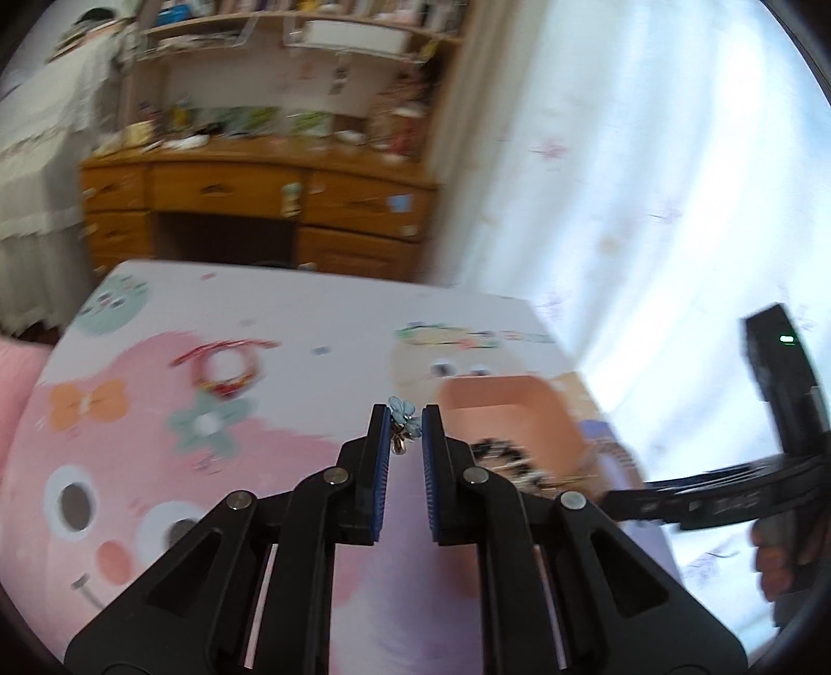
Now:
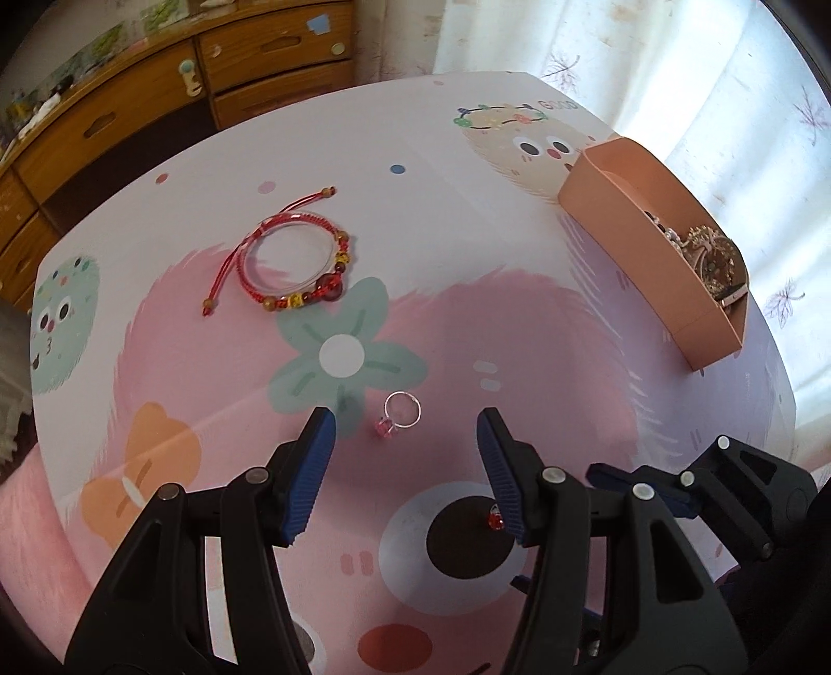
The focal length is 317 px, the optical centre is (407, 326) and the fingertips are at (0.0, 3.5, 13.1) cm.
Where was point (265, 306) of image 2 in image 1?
[194, 379]
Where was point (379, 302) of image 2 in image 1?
[243, 414]
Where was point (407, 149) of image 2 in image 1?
[345, 340]
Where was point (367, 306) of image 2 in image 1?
[237, 412]
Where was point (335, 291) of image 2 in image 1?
[226, 395]
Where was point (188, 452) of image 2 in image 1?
[119, 412]
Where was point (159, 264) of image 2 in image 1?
[171, 324]
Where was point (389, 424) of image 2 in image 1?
[201, 466]
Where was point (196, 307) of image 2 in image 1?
[171, 358]
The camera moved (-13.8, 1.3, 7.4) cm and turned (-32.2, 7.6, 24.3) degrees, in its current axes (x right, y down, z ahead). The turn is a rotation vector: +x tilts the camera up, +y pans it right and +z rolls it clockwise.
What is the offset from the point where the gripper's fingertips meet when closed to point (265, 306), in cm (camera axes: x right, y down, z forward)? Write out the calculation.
Match in image 1: (194, 379)
Lens distortion: too large to triangulate
Depth ≈ 14.3 cm
Right of the camera ≈ -6.9 cm
Down from the camera ≈ -1.0 cm
Offset = (right, down, depth) − fingertips = (-6.9, -1.0, 14.3) − (0.0, 3.5, 13.1) = (-6.9, -4.5, 1.2) cm
Between the fingers? no
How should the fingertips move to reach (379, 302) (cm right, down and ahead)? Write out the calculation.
Match in image 1: (243, 414)
Lens distortion: too large to triangulate
Depth ≈ 15.9 cm
Right of the camera = (x − centre x) × depth / focal length = (379 − 407) × 15.9 / 317 = -1.4 cm
Down from the camera = (y − centre y) × depth / focal length = (302 − 326) × 15.9 / 317 = -1.2 cm
Offset = (right, down, depth) − fingertips = (-1.4, -1.2, 15.9) − (0.0, 3.5, 13.1) = (-1.4, -4.7, 2.8) cm
Between the fingers? no
